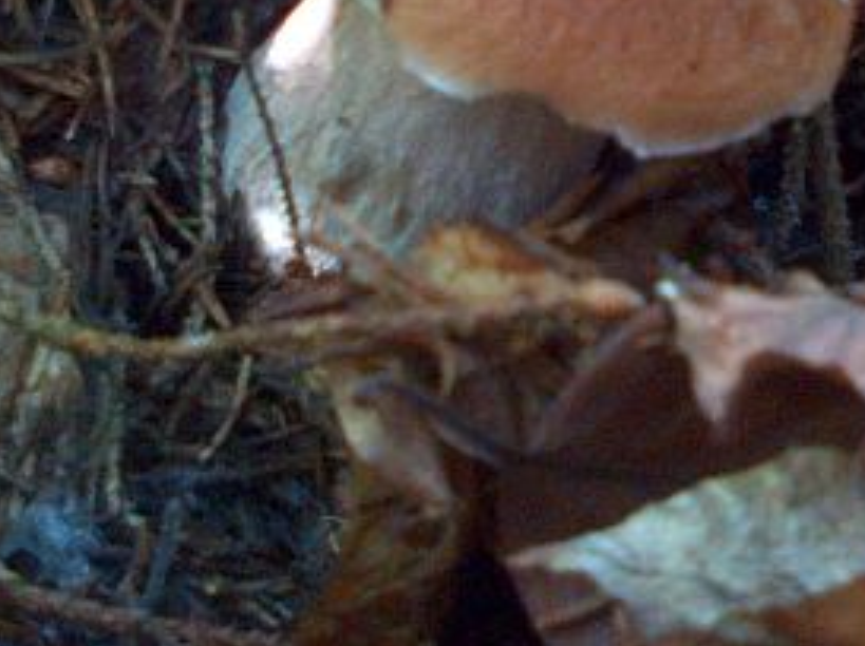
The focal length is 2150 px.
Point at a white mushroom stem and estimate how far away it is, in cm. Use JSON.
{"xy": [381, 144], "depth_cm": 33.0}
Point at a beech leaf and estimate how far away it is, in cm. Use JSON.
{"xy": [809, 340], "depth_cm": 25.9}
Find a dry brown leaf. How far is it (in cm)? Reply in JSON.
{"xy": [682, 441], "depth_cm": 27.3}
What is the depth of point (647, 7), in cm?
28.3
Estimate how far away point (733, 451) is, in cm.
27.2
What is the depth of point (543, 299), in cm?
26.1
